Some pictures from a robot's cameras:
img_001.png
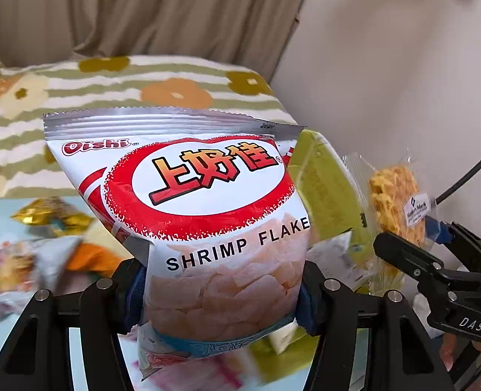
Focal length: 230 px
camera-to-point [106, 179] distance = 2.9 inches
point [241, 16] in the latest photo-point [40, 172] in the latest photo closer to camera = point [40, 172] in the latest photo
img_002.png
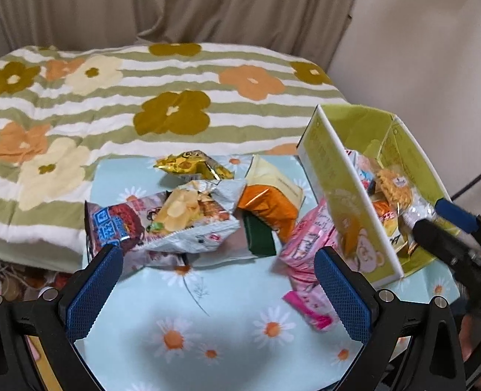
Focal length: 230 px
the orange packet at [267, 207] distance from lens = 12.7 inches
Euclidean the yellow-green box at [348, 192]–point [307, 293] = 6.1 inches
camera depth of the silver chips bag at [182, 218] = 9.5 inches
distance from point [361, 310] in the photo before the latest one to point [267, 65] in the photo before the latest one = 55.9 inches
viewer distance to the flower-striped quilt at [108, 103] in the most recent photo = 26.8 inches
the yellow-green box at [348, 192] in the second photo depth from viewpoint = 12.3 inches
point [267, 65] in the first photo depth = 47.9 inches
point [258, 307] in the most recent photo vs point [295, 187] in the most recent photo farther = point [295, 187] in the most recent photo
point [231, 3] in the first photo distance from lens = 34.7 inches
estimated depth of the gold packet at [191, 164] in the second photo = 13.0 inches
